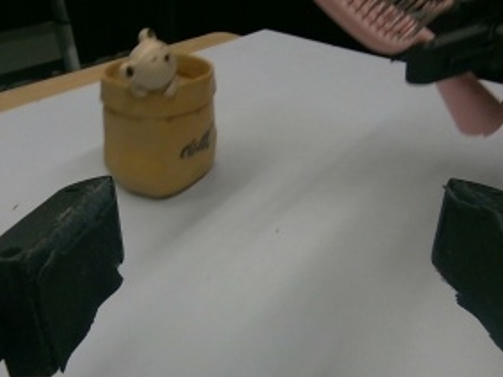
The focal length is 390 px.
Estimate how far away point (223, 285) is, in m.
0.213
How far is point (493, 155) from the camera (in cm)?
34.9
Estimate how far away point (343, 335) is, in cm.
19.2
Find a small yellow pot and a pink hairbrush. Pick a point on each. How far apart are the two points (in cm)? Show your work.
Small yellow pot: at (159, 128), depth ≈ 24.0 cm
Pink hairbrush: at (384, 22), depth ≈ 20.4 cm
Difference across the image ≈ 13.8 cm
Depth difference = 24.0 - 20.4 = 3.6 cm
Total distance = √(difference across the image² + depth difference²) = √(13.8² + 3.6²) = 14.3 cm
